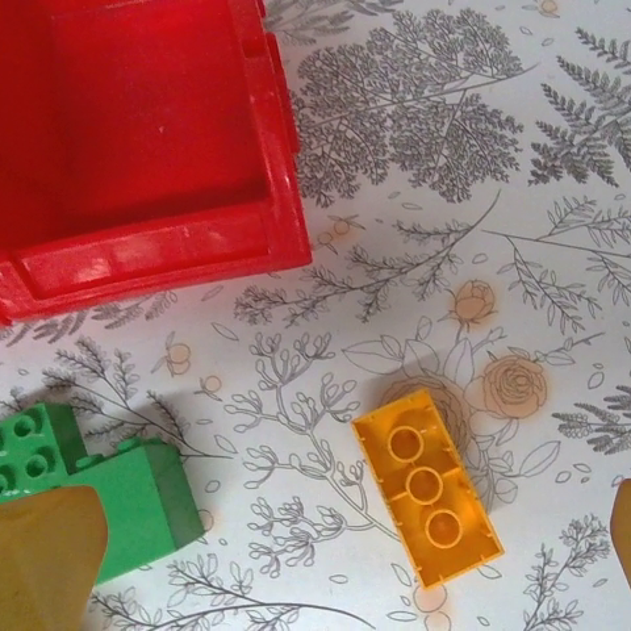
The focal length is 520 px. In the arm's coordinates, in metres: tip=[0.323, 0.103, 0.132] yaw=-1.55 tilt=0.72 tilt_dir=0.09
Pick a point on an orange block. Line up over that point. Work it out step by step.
Orange block: pixel (447, 533)
Where the gripper would land: (372, 487)
Gap right in the image: about 0.026 m
Gap up in the image: about -0.017 m
Image right, in the arm's axes = (cos(yaw), sin(yaw)) = (cos(-1.55), sin(-1.55)) = (0.021, -1.000)
Image up, in the arm's axes = (-sin(yaw), cos(yaw)) = (1.000, 0.021)
Move = gap right * image right + gap up * image up = 0.026 * (0.021, -1.000) + (-0.017) * (1.000, 0.021) = (-0.016, -0.026) m
New position = tip + move = (0.323, 0.103) + (-0.016, -0.026) = (0.307, 0.077) m
Length of the move = sqrt((-0.016)^2 + (-0.026)^2) = 0.031 m
Lined up to begin with (within 0.02 m)? 0.031 >= 0.02, so no
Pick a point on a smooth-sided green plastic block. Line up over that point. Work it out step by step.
Smooth-sided green plastic block: pixel (26, 454)
Where the gripper would land: (372, 487)
Gap right in the image: about -0.132 m
Gap up in the image: about 0.014 m
Image right, in the arm's axes = (cos(yaw), sin(yaw)) = (cos(-1.55), sin(-1.55)) = (0.021, -1.000)
Image up, in the arm's axes = (-sin(yaw), cos(yaw)) = (1.000, 0.021)
Move = gap right * image right + gap up * image up = -0.132 * (0.021, -1.000) + 0.014 * (1.000, 0.021) = (0.011, 0.132) m
New position = tip + move = (0.323, 0.103) + (0.011, 0.132) = (0.334, 0.235) m
Length of the move = sqrt(0.011^2 + 0.132^2) = 0.132 m
Lined up to begin with (within 0.02 m)? 0.132 >= 0.02, so no
